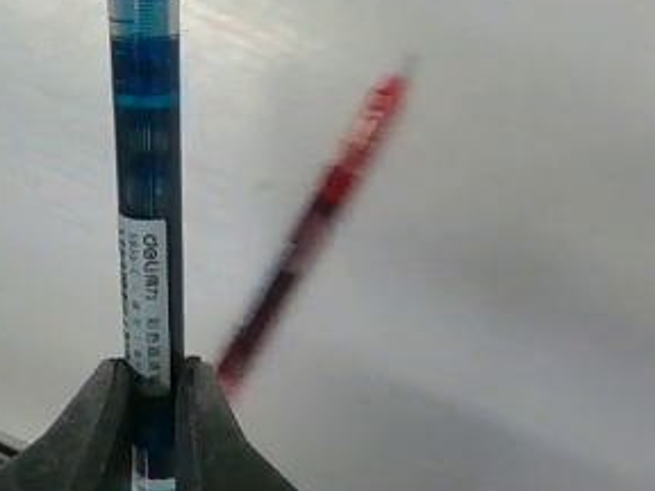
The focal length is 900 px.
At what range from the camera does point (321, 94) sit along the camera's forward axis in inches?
10.68

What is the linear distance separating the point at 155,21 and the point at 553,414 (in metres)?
0.203

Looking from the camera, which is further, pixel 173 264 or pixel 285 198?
pixel 285 198

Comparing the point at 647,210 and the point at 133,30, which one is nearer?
the point at 133,30

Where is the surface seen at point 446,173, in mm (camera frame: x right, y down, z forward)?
(34, -21, 273)

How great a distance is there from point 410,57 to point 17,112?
122 millimetres

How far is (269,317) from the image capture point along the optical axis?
0.277 m

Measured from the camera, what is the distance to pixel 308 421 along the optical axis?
0.923ft

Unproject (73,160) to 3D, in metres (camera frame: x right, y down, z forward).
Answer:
(-0.080, -0.027, 0.274)

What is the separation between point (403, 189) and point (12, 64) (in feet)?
0.417

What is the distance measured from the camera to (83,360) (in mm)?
280

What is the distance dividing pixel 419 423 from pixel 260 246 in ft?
0.241

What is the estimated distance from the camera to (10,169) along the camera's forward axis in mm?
274

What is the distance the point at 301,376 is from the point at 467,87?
0.100 m

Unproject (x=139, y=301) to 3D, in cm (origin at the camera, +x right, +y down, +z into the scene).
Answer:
(-2.8, 0.8, 13.3)

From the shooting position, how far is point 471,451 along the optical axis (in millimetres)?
282

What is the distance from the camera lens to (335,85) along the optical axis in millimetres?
271

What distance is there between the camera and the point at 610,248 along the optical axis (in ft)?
0.903

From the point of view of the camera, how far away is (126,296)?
0.134 m

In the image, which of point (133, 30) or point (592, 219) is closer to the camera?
point (133, 30)

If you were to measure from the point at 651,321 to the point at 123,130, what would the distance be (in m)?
0.200
